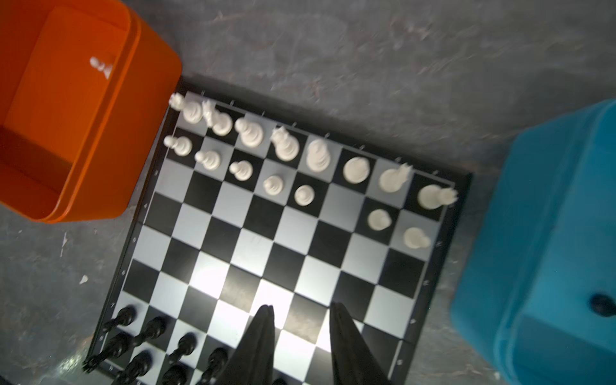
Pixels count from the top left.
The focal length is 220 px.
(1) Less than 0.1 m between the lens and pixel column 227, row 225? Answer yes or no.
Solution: no
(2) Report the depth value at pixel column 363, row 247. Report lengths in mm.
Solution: 183 mm
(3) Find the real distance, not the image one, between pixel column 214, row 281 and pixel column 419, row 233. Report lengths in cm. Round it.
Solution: 18 cm
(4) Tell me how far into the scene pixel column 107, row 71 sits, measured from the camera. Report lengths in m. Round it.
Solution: 0.23 m
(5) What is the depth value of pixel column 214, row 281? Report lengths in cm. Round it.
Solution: 20 cm
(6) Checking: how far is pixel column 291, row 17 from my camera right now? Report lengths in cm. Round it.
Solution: 22 cm
